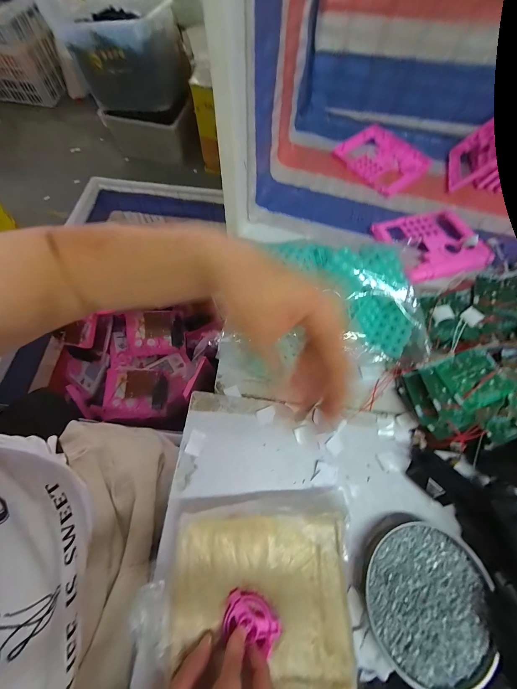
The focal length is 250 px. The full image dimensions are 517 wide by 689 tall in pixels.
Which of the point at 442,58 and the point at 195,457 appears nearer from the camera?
the point at 195,457

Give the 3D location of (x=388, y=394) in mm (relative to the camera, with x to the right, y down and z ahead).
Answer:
(187, 72, 358)

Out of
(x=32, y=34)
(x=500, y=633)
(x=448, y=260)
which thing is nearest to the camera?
(x=500, y=633)

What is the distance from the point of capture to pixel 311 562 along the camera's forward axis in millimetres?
267

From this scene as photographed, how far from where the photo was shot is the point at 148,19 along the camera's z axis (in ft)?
3.380

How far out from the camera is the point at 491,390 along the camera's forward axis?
31.4 centimetres

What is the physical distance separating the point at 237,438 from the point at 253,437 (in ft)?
0.071

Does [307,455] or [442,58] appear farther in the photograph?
[442,58]

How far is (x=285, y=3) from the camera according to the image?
1.035 ft

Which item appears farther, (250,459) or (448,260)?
(448,260)

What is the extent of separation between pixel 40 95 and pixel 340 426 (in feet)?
9.169

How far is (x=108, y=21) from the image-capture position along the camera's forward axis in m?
1.040

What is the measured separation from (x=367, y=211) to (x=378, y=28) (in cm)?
31.9

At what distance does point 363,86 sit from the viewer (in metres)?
0.516

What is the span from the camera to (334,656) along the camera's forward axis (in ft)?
0.792

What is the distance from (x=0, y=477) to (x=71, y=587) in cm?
11.9

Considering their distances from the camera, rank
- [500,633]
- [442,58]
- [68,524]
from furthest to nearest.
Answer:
[442,58], [500,633], [68,524]

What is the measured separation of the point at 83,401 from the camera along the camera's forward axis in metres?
0.784

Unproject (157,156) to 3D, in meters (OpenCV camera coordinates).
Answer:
(-0.631, -1.171, 1.549)

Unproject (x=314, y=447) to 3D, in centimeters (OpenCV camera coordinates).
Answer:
(7.5, 13.8, 33.2)

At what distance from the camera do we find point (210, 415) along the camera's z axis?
1.134 feet

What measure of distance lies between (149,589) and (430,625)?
29.6 cm

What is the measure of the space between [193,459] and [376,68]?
78.6 centimetres
